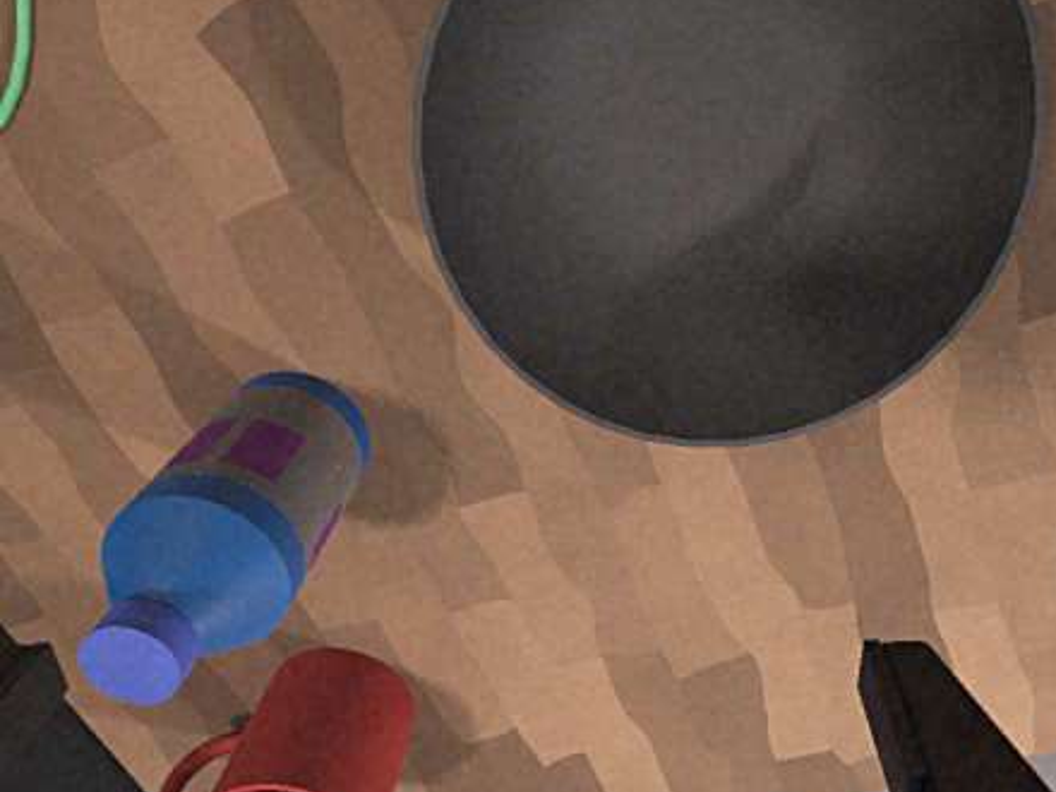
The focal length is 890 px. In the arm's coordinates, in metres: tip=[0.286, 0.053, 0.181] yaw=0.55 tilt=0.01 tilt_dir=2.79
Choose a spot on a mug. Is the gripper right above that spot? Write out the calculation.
Mug: pixel (315, 750)
Where the gripper would land: (578, 209)
Error right in the picture ≈ -0.123 m
Error up in the picture ≈ -0.221 m
Picture right, in the arm's axes = (cos(yaw), sin(yaw)) = (cos(0.55), sin(0.55)) = (0.853, 0.523)
Picture up, in the arm's axes = (-sin(yaw), cos(yaw)) = (-0.523, 0.853)
Move = error right * picture right + error up * picture up = -0.123 * (0.853, 0.523) + (-0.221) * (-0.523, 0.853) = (0.011, -0.253) m
New position = tip + move = (0.286, 0.053) + (0.011, -0.253) = (0.297, -0.200) m
Length of the move = sqrt(0.011^2 + (-0.253)^2) = 0.253 m
Lined up (within 0.02 m)? 0.253 >= 0.02, so no
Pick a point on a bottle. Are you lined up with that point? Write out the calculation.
Bottle: pixel (224, 534)
Where the gripper would land: (578, 209)
Error right in the picture ≈ -0.112 m
Error up in the picture ≈ -0.078 m
Picture right, in the arm's axes = (cos(yaw), sin(yaw)) = (cos(0.55), sin(0.55)) = (0.853, 0.523)
Picture up, in the arm's axes = (-sin(yaw), cos(yaw)) = (-0.523, 0.853)
Move = error right * picture right + error up * picture up = -0.112 * (0.853, 0.523) + (-0.078) * (-0.523, 0.853) = (-0.055, -0.125) m
New position = tip + move = (0.286, 0.053) + (-0.055, -0.125) = (0.231, -0.072) m
Length of the move = sqrt((-0.055)^2 + (-0.125)^2) = 0.137 m
Lined up (within 0.02 m)? 0.137 >= 0.02, so no
